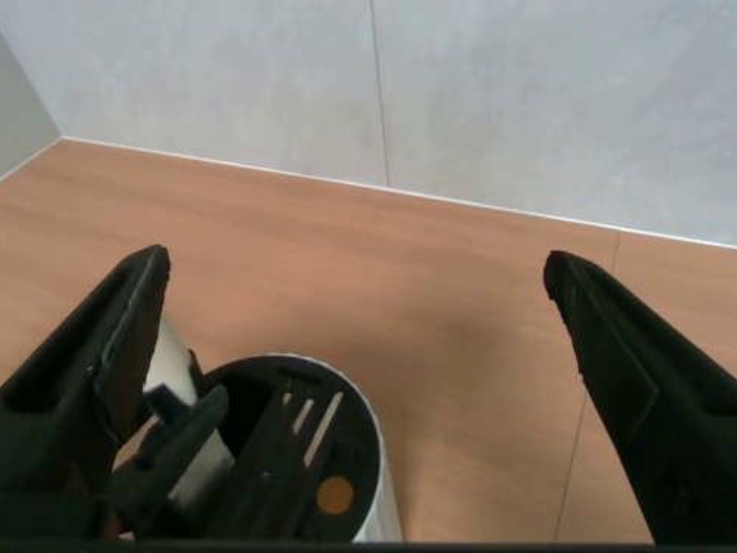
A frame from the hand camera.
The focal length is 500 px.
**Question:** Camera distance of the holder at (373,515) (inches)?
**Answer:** About 10.1 inches from the camera.

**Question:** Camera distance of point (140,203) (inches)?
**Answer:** About 33.9 inches from the camera.

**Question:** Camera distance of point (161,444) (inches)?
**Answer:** About 8.6 inches from the camera.

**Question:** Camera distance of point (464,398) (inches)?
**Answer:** About 20.5 inches from the camera.

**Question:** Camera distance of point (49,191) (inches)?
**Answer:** About 36.4 inches from the camera.

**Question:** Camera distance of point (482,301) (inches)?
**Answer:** About 23.8 inches from the camera.

